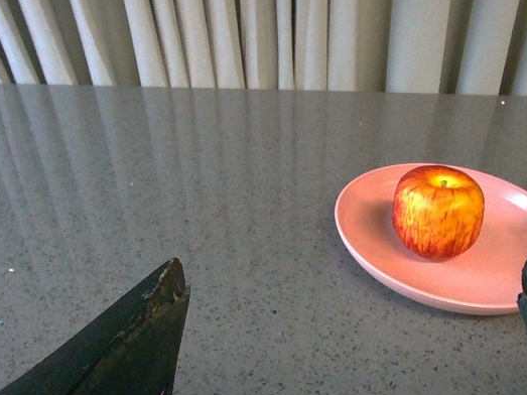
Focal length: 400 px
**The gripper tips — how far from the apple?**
About 8.2 inches

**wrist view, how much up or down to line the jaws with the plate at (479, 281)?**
6.0 inches down

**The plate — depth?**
About 12.2 inches

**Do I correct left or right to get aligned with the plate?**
Right

